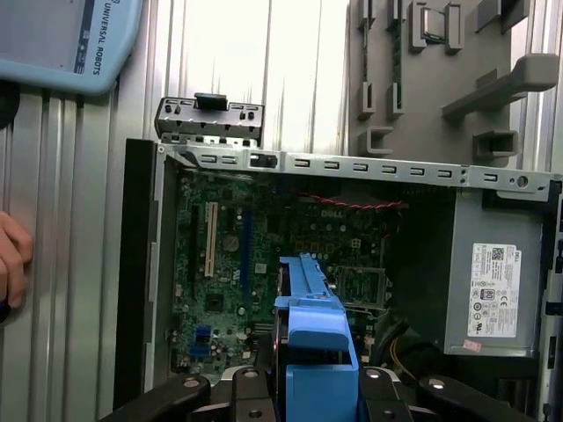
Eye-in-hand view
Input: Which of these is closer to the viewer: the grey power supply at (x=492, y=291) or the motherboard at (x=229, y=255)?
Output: Comparing the grey power supply at (x=492, y=291) with the motherboard at (x=229, y=255), the nearer to the camera is the grey power supply.
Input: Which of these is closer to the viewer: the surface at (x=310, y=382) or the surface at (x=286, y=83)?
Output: Comparing the surface at (x=310, y=382) with the surface at (x=286, y=83), the nearer to the camera is the surface at (x=310, y=382).
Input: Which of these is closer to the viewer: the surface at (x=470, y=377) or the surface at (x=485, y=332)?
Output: Comparing the surface at (x=470, y=377) with the surface at (x=485, y=332), the nearer to the camera is the surface at (x=485, y=332).
